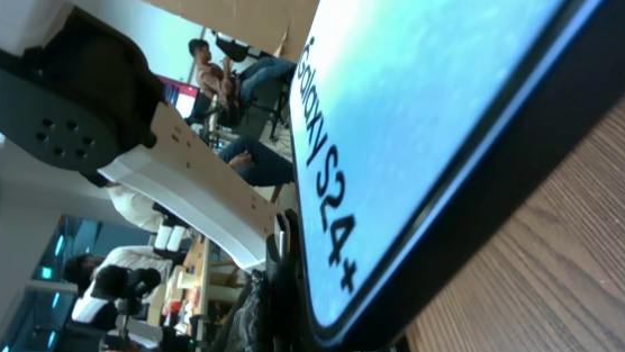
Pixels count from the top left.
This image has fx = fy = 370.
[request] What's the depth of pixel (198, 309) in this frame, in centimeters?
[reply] Close to 145.6 centimeters.
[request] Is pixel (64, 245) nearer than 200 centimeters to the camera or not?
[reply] no
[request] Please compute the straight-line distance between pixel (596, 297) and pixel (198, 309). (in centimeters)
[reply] approx 143.9 centimeters
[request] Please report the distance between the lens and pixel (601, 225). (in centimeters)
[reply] Depth: 26.5 centimeters.
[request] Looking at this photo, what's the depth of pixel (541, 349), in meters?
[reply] It's 0.281 meters away.
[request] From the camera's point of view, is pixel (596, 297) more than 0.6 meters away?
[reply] no
